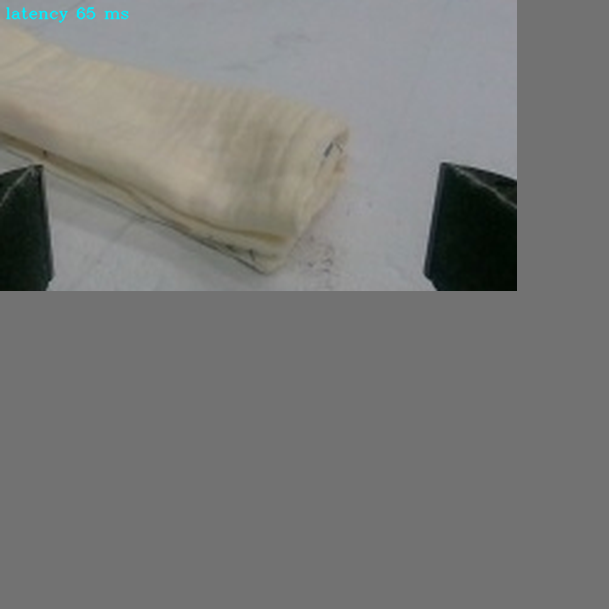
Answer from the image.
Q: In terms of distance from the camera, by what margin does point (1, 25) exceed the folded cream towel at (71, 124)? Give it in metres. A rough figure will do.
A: 0.06 m
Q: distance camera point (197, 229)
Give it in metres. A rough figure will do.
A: 0.19 m
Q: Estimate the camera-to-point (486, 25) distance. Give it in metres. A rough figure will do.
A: 0.34 m
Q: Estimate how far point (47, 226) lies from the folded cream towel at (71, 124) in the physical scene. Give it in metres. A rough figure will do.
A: 0.11 m
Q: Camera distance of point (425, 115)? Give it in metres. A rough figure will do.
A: 0.26 m
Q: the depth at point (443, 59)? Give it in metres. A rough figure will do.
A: 0.30 m
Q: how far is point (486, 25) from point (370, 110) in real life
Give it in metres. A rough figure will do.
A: 0.12 m
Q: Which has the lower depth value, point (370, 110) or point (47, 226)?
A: point (47, 226)
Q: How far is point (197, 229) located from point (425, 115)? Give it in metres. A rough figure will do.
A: 0.13 m
